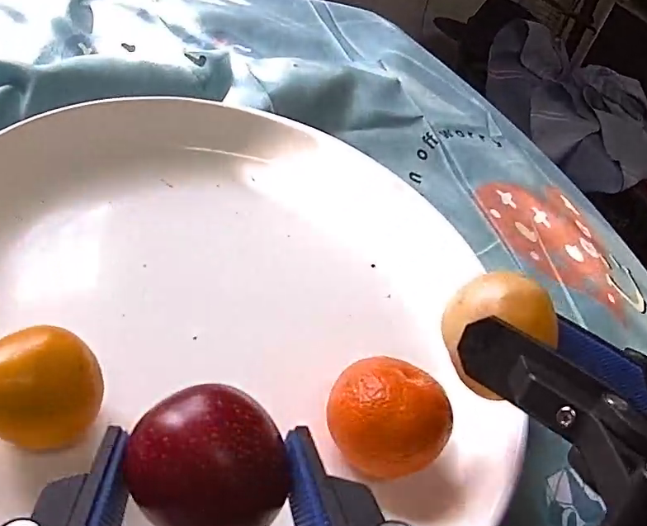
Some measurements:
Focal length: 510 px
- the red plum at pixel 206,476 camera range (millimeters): 95
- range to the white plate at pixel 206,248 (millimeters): 222
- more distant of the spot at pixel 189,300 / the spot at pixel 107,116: spot at pixel 107,116
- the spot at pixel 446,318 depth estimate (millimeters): 154
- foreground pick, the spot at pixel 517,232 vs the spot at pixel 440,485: spot at pixel 440,485
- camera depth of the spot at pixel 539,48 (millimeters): 996
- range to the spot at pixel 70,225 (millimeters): 200
